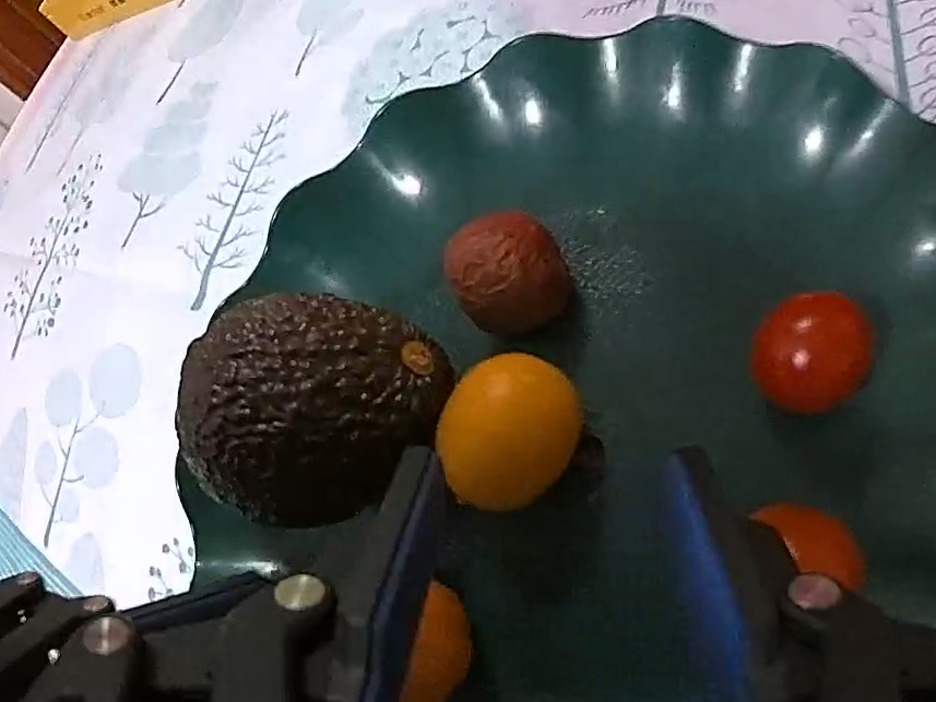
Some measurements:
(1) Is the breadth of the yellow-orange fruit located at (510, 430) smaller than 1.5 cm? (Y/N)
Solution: N
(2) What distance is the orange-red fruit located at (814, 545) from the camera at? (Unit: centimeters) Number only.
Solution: 11.8
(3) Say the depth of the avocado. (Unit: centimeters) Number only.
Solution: 13.7
